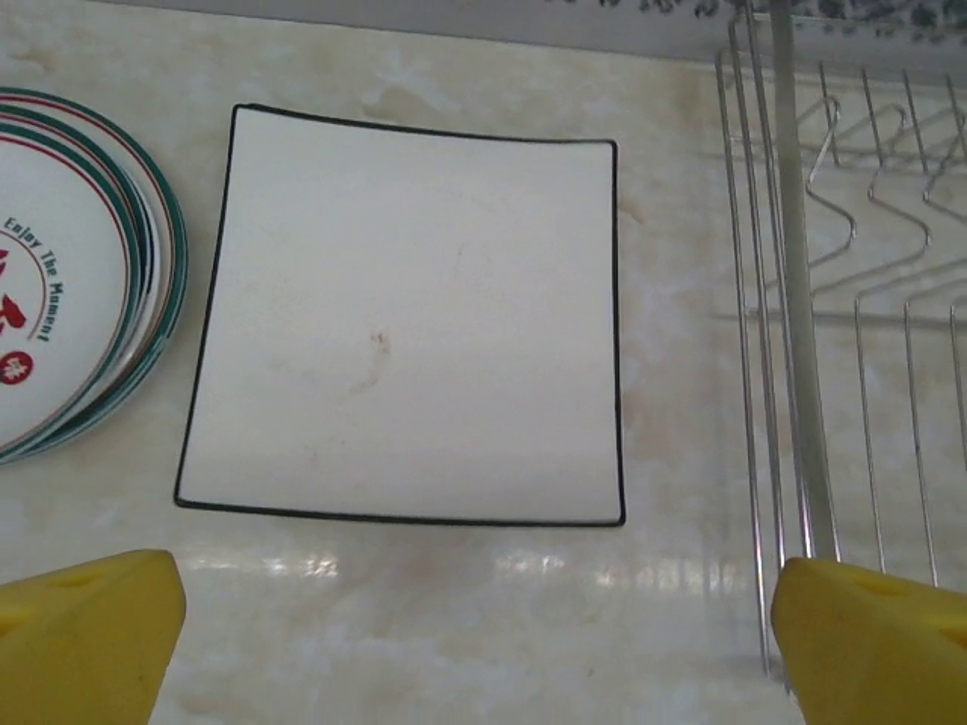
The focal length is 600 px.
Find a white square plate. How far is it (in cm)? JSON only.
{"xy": [401, 317], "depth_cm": 32.7}
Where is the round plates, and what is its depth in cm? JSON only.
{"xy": [62, 323], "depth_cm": 28.7}
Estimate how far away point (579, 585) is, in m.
0.319
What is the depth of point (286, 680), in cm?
29.5
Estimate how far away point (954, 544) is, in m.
0.346
